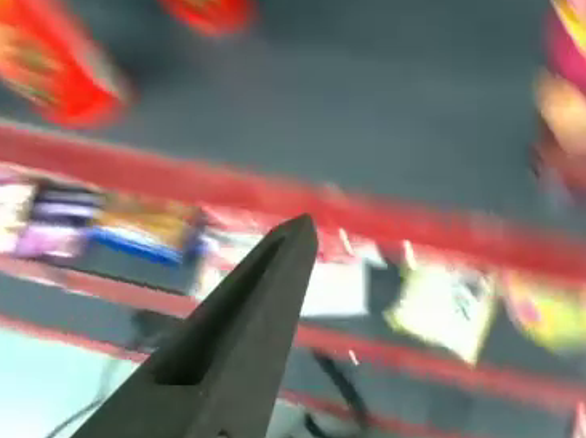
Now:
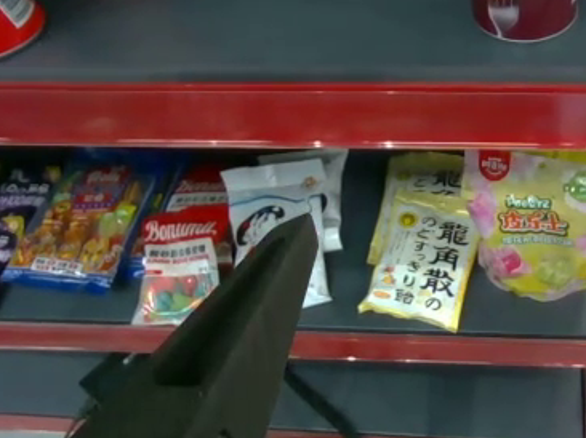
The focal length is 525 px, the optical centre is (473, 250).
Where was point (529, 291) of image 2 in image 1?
[540, 332]
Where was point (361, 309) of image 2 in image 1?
[391, 323]
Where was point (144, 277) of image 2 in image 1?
[205, 256]
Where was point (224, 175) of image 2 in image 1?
hidden
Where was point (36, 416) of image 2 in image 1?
[89, 341]
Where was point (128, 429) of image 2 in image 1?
on the gripper
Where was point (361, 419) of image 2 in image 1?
[371, 398]
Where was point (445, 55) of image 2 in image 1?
[496, 196]
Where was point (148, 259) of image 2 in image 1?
[210, 241]
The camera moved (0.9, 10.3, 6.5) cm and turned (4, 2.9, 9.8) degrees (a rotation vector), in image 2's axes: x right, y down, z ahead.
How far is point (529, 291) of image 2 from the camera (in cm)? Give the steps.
Match in image 1: (540, 332)
Lens distortion: small
With the camera's turn undone = (540, 332) rotated by (-4, -2.9, -9.8) degrees = (530, 359)
Parallax in y = 359 - 291 = 68 px
Pixels from centre = 359 - 250 = 109 px
Depth = (focal length * move down - pixels from centre * move ahead) / parallax = (525 * 10.3 - 109 * 6.5) / 68 = (5407.5 - 708.5) / 68 = 4699 / 68 = 69.1 cm
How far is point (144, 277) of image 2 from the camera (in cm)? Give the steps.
Match in image 1: (205, 256)
Lens distortion: small
With the camera's turn undone = (205, 256) rotated by (-4, -2.9, -9.8) degrees = (177, 343)
Parallax in y = 343 - 277 = 66 px
Pixels from centre = 343 - 250 = 93 px
Depth = (focal length * move down - pixels from centre * move ahead) / parallax = (525 * 10.3 - 93 * 6.5) / 66 = (5407.5 - 604.5) / 66 = 4803 / 66 = 72.8 cm
